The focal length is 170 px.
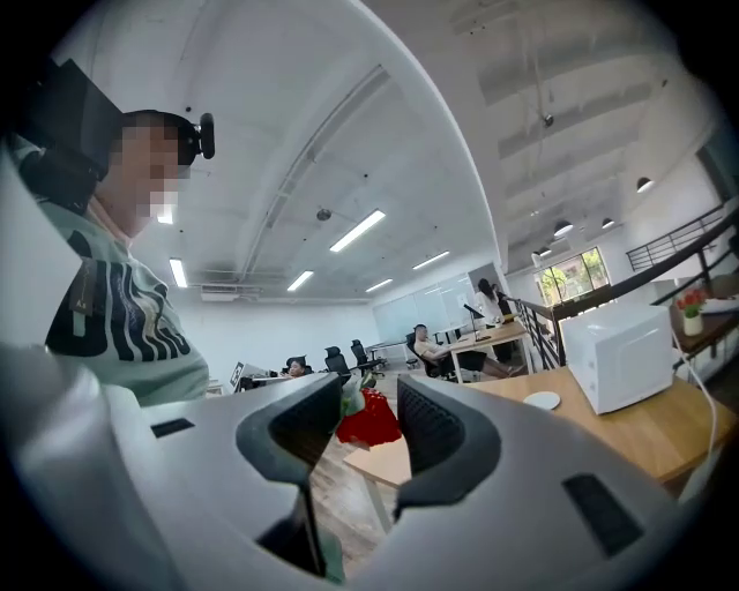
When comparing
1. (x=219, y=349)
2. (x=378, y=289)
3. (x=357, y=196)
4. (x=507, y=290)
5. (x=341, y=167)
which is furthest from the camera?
(x=378, y=289)

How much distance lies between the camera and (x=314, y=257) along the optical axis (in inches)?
186.03

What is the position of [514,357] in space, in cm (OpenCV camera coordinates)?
(271.1, 126.8, 263.3)

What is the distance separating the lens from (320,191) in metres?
2.64

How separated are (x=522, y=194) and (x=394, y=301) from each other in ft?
17.67

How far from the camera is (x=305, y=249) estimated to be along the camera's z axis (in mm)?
4210

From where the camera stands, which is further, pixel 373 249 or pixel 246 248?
pixel 373 249

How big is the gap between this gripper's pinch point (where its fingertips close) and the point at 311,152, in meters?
2.52

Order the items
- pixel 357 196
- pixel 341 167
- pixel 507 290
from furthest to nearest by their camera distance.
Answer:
pixel 507 290
pixel 357 196
pixel 341 167

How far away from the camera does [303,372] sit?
2045mm

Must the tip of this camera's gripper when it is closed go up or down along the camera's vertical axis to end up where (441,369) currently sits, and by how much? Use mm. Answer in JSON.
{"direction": "down", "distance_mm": 1140}

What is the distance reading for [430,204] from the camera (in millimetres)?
3684

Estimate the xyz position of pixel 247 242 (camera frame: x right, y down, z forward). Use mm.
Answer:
(-2503, -963, 3040)

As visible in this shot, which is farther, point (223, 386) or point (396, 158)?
point (223, 386)

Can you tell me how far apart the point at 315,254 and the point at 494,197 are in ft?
13.72

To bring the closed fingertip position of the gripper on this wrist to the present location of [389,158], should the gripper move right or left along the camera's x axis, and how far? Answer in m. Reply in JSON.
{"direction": "right", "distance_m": 0.294}

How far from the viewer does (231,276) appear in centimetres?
387.0

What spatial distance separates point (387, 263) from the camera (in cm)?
655.4

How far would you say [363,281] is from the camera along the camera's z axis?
7.17m

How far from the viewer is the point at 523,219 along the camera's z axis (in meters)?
4.54

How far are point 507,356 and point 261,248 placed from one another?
5.36 m

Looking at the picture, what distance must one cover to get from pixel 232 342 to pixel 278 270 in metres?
2.42

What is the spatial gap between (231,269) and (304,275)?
2.01 meters

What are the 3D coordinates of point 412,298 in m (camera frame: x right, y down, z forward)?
(1.509, 0.289, 6.205)

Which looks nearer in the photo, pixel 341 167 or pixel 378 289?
pixel 341 167

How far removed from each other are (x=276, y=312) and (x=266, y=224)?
322.0 cm

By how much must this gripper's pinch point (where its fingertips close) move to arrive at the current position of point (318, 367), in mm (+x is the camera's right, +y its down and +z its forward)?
(-1691, 2425, 5077)
